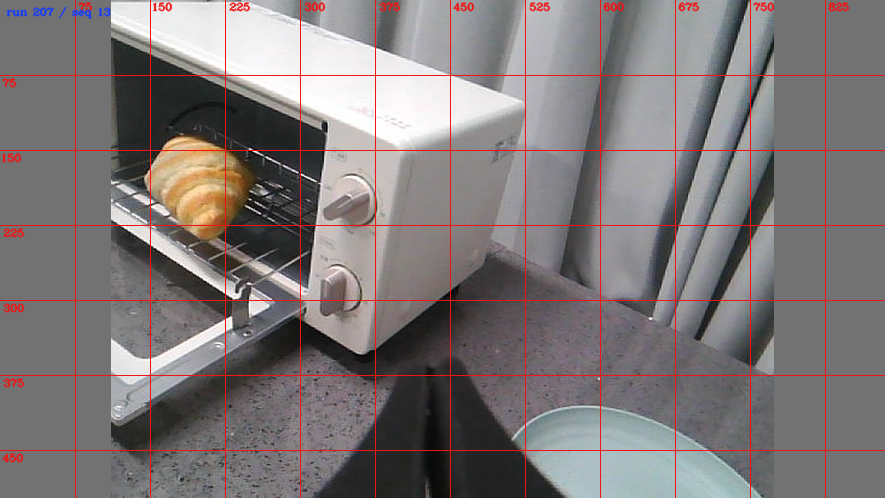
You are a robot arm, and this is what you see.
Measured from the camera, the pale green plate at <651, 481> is 0.442 m away.
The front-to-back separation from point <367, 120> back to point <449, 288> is 0.146 m.
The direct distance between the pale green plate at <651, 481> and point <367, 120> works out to 0.332 m.
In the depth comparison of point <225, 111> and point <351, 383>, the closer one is point <351, 383>.
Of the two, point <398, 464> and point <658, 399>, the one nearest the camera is point <398, 464>.
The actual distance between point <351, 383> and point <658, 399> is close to 0.275 m.
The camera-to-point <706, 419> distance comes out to 0.524 m.
